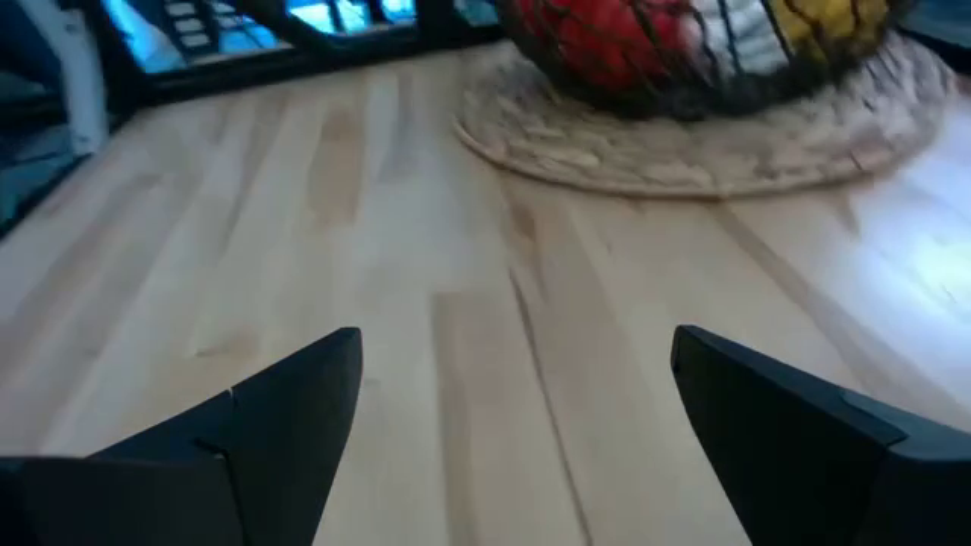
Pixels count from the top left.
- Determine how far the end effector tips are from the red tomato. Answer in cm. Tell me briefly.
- Approximately 27.6 cm.
